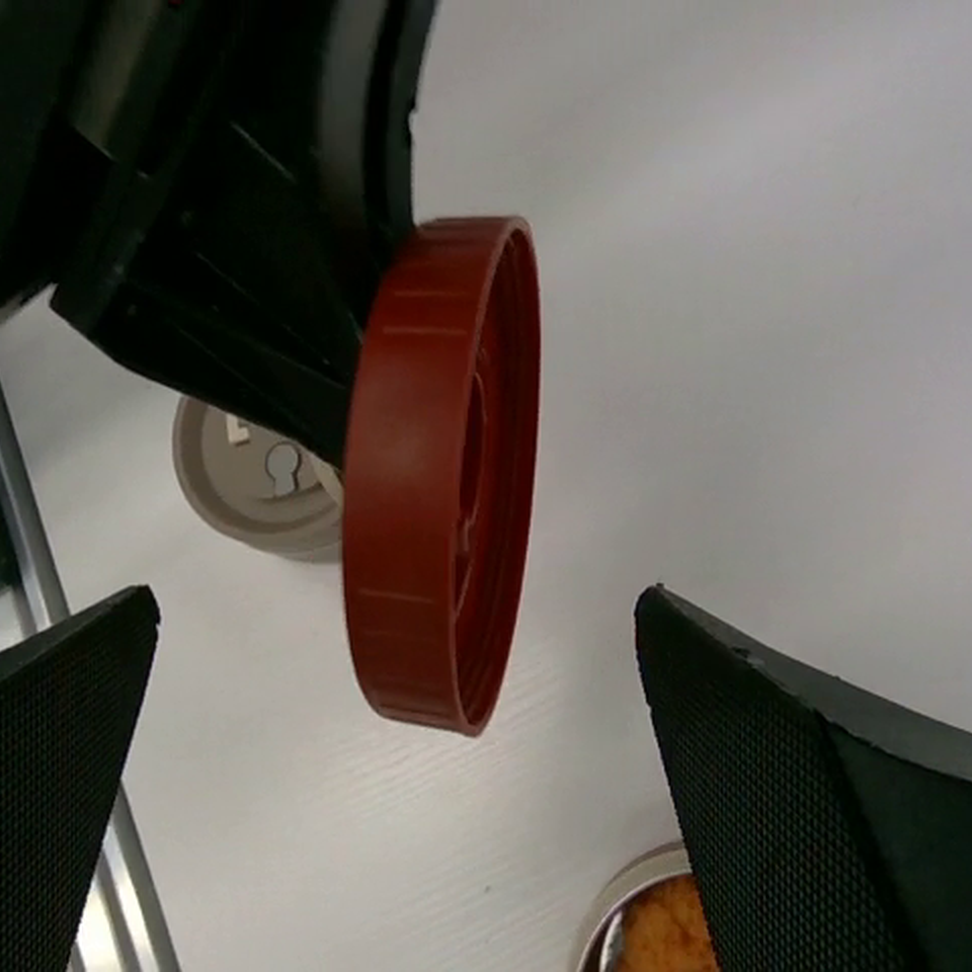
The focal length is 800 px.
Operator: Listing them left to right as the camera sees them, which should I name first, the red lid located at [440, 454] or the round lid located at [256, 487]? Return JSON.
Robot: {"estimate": "the round lid"}
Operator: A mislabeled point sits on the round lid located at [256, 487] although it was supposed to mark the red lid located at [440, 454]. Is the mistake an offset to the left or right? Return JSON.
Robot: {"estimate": "left"}
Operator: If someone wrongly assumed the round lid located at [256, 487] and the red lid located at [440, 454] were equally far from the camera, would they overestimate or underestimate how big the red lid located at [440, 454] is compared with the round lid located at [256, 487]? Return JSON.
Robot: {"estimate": "overestimate"}
